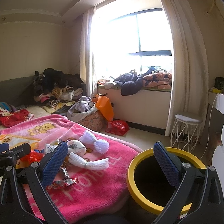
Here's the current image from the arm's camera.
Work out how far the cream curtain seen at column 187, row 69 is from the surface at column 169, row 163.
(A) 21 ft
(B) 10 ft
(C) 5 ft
(C)
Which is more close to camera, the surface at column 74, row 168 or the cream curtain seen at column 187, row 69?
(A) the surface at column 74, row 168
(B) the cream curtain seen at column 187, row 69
(A)
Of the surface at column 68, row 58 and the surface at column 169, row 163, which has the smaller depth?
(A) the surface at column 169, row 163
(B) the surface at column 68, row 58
(A)
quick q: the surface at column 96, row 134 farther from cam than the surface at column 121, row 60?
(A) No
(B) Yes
(A)
